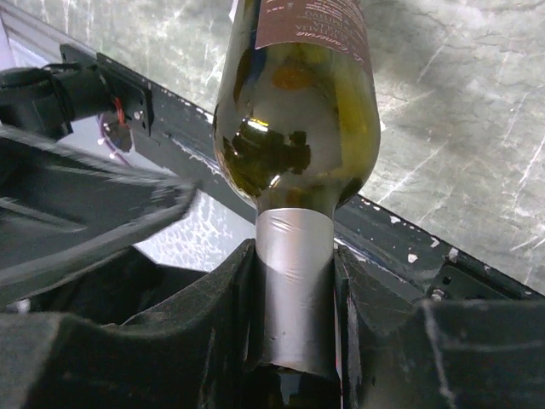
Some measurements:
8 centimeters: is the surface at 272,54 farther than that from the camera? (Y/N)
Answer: Y
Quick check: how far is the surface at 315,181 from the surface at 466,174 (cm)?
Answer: 19.9 centimeters
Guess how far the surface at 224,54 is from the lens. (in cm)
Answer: 38.5 centimeters
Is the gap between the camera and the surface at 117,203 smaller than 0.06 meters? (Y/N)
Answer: N
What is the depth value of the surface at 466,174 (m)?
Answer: 0.274 meters
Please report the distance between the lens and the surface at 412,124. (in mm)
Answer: 285 millimeters
